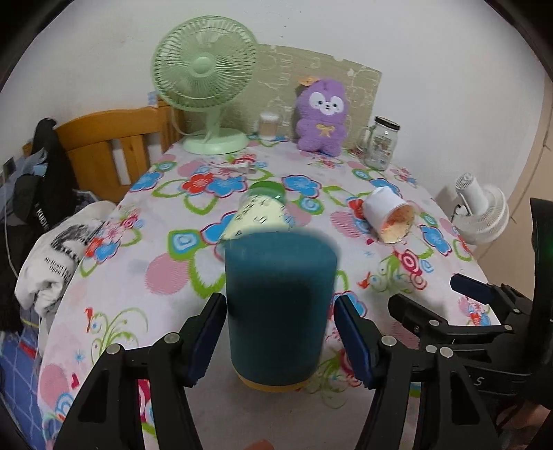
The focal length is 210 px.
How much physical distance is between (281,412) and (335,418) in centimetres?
4.8

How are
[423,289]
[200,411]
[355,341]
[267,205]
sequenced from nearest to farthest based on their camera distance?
[355,341], [200,411], [267,205], [423,289]

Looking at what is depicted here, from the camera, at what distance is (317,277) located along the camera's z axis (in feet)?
0.306

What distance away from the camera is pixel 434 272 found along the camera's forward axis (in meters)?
0.266

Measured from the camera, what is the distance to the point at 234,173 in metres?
0.387

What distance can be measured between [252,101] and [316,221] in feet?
1.414

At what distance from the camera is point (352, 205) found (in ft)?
1.175

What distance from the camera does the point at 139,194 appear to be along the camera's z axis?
1.024 ft

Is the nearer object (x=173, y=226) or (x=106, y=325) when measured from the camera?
(x=106, y=325)

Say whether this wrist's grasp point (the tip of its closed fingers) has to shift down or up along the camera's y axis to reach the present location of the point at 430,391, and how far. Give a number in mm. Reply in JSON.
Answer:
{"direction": "down", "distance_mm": 23}

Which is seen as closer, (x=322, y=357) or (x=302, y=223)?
(x=322, y=357)

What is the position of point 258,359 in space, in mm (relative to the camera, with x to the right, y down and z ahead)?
(-10, 60, 95)

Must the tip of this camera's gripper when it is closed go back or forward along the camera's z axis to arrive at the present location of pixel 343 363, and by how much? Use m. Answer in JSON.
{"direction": "forward", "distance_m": 0.039}

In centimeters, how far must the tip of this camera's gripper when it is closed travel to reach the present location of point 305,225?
18.4

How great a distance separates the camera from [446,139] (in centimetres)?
54.1

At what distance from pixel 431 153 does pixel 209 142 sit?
2.474 feet

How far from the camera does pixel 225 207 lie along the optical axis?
310 millimetres

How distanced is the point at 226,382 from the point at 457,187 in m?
0.884

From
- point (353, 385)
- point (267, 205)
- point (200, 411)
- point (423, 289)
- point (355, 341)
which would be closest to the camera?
point (355, 341)

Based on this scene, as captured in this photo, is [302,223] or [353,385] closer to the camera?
[353,385]

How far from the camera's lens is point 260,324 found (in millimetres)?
93

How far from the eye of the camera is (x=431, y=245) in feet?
1.023

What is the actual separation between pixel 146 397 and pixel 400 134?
2.762 ft

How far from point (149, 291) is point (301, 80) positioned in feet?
1.906

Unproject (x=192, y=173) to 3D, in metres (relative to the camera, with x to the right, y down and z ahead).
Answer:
(-0.167, -0.131, 0.375)

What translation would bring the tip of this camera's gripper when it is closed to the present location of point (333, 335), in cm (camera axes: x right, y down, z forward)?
(5.4, 5.8, 6.0)

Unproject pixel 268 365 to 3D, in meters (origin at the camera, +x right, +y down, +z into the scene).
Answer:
(-0.005, 0.063, 0.095)
